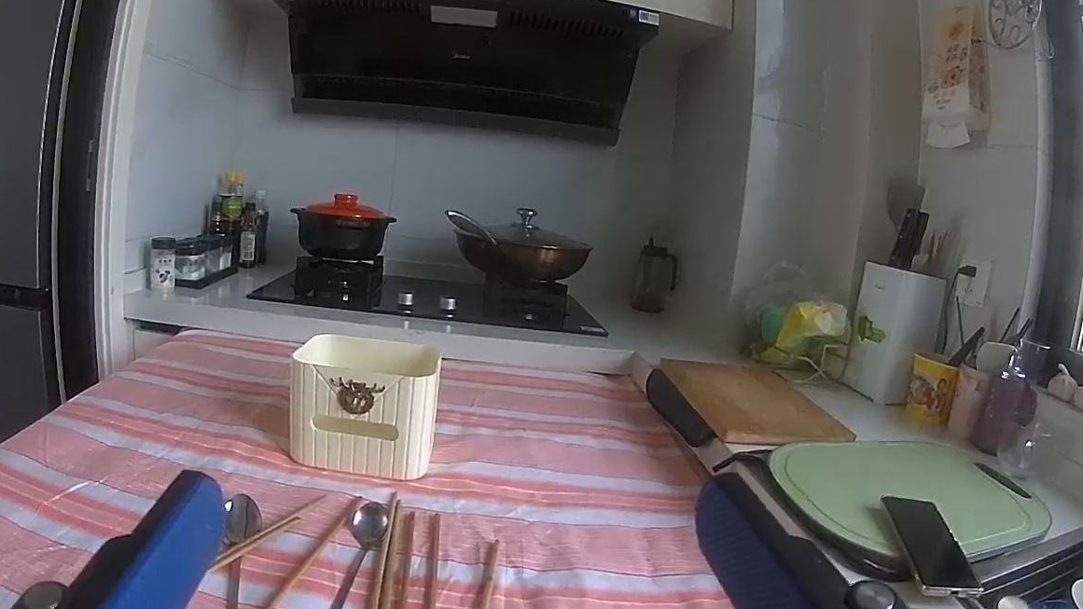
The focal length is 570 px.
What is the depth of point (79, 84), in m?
0.888
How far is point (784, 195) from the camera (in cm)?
108.1
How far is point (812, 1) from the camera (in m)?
0.990
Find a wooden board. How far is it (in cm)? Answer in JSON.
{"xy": [749, 406], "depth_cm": 73.3}
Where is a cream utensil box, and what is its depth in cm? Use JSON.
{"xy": [361, 397], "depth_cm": 60.1}
